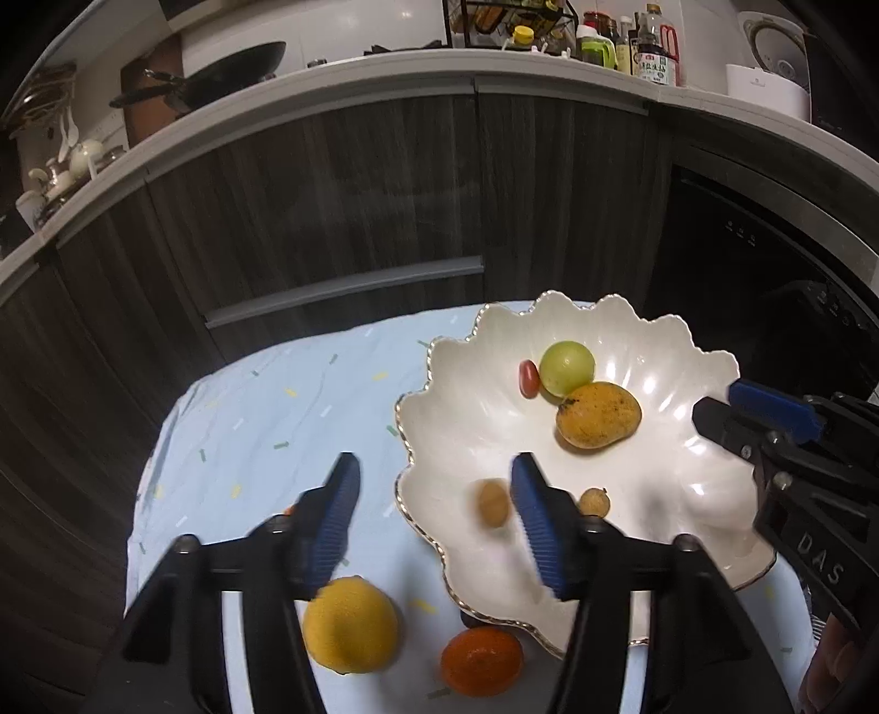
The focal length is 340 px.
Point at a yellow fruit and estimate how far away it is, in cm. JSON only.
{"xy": [350, 624], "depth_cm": 13.4}
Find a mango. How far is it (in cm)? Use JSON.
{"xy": [597, 415], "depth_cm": 22.2}
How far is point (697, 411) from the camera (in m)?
0.12
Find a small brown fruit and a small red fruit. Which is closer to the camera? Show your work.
Small brown fruit: at (595, 501), depth ≈ 19.1 cm
Small red fruit: at (529, 378), depth ≈ 28.1 cm
Comparison: 19.1 < 28.1
Closer to the camera: small brown fruit
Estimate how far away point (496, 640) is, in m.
0.14
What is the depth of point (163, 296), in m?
0.52
